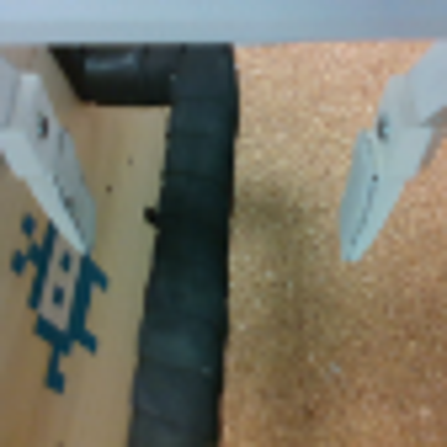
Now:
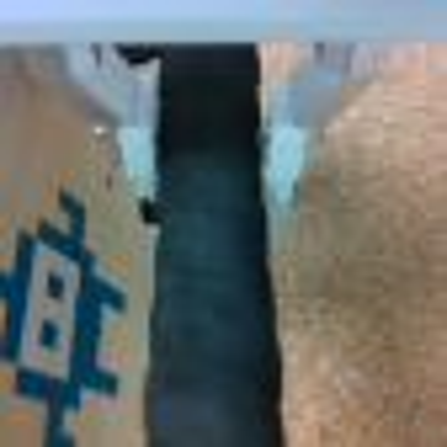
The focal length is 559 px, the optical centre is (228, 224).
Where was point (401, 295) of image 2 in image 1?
[379, 311]
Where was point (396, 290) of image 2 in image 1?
[375, 306]
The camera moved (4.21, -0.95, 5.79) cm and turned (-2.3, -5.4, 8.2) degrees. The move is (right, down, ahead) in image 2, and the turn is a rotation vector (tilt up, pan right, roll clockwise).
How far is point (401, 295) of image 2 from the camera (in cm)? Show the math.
Same point in image 1: (379, 311)
Lens distortion: small
With the camera's turn undone = (379, 311) rotated by (2.3, 5.4, -8.2) degrees = (446, 264)
Shift in x = 446 - 401 = 45 px
Pixels from centre = 446 - 228 = 218 px
Depth = (focal length * move right - pixels from centre * move ahead) / shift = (559 * 4.21 - 218 * 5.79) / 45 = (2353.39 - 1262.22) / 45 = 1091.17 / 45 = 24.2 cm
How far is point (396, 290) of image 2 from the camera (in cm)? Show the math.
Same point in image 1: (375, 306)
Lens distortion: small
With the camera's turn undone = (375, 306) rotated by (2.3, 5.4, -8.2) degrees = (441, 259)
Shift in x = 441 - 396 = 45 px
Pixels from centre = 441 - 228 = 213 px
Depth = (focal length * move right - pixels from centre * move ahead) / shift = (559 * 4.21 - 213 * 5.79) / 45 = (2353.39 - 1233.27) / 45 = 1120.12 / 45 = 24.9 cm
